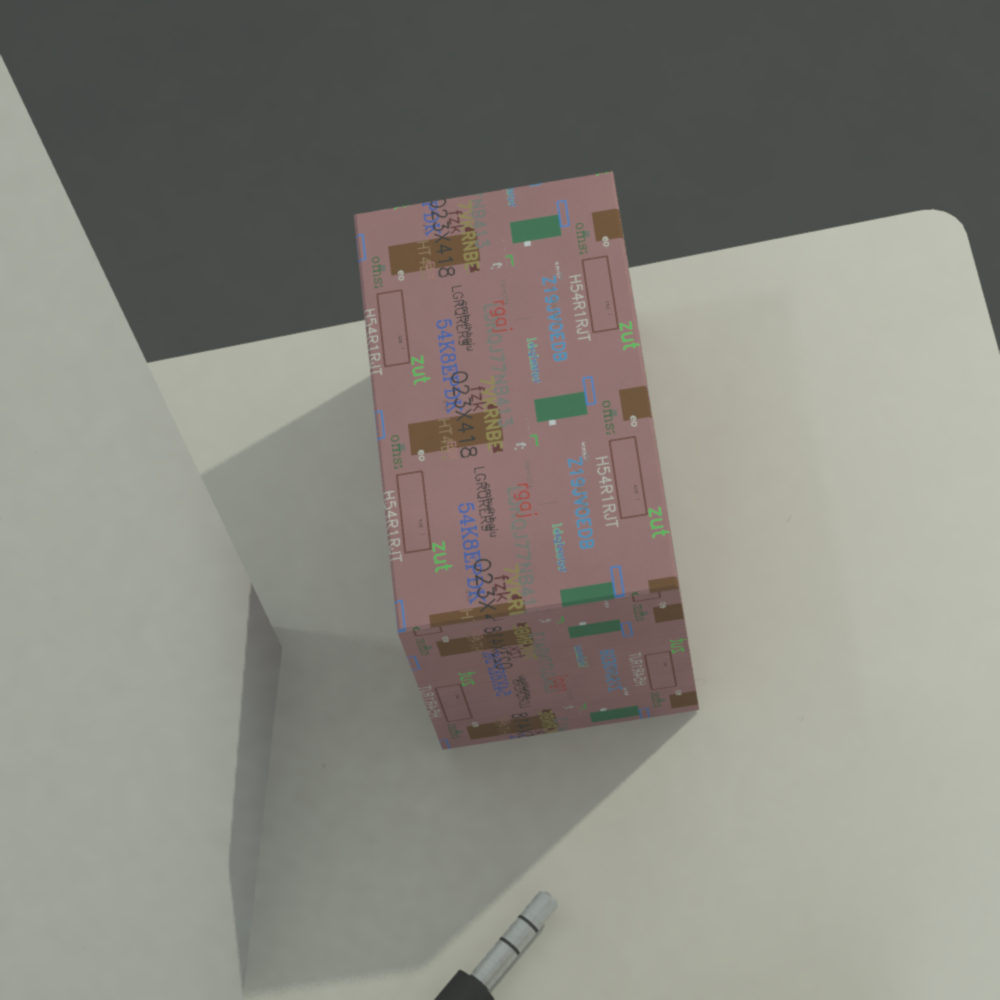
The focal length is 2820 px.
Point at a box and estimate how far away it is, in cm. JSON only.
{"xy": [521, 464], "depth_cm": 70.9}
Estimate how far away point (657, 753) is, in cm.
75.1
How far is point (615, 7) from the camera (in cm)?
198.7
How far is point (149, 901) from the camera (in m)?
0.645
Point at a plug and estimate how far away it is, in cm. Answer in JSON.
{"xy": [501, 953], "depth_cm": 72.2}
